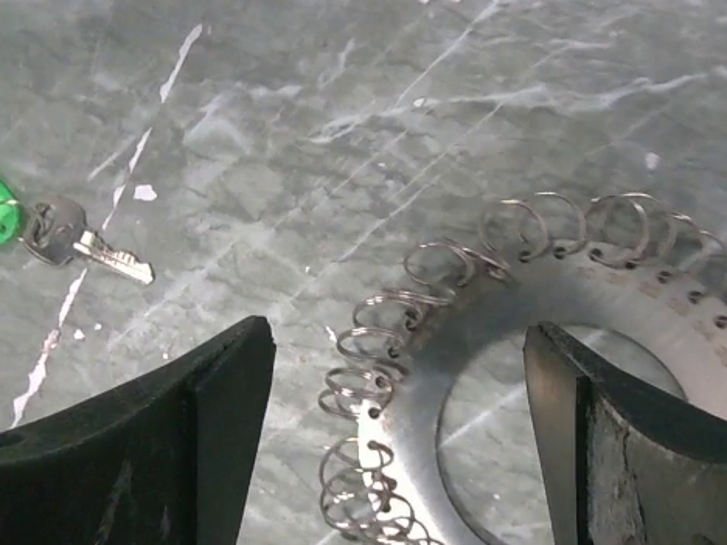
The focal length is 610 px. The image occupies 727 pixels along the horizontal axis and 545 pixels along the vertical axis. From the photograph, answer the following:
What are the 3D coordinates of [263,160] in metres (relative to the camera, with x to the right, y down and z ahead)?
(-0.035, -0.040, 0.219)

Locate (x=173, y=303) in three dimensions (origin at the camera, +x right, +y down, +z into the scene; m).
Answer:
(-0.069, 0.011, 0.231)

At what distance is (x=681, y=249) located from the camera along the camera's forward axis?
190mm

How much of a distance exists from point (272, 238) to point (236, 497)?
0.11m

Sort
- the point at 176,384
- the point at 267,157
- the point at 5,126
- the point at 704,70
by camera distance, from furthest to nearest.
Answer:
the point at 5,126 → the point at 267,157 → the point at 704,70 → the point at 176,384

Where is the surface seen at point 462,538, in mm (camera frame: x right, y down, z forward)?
(35, 93, 213)

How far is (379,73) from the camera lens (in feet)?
0.68

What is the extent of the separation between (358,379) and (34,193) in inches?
5.55

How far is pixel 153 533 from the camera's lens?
0.09 metres

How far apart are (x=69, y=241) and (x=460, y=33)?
0.16 m

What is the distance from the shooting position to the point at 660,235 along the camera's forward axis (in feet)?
0.63

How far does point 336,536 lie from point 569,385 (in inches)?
5.98

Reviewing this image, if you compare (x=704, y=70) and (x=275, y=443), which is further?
(x=275, y=443)

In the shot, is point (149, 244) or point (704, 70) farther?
point (149, 244)

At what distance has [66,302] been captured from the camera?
241 millimetres

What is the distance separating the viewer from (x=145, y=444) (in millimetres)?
86

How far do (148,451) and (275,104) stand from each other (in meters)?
0.15

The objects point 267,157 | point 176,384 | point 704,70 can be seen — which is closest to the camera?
point 176,384

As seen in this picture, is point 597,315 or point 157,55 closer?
point 597,315

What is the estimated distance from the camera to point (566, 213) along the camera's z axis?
0.646 feet

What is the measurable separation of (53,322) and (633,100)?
224mm

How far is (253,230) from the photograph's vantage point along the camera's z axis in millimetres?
222

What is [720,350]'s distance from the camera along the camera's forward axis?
7.45 inches
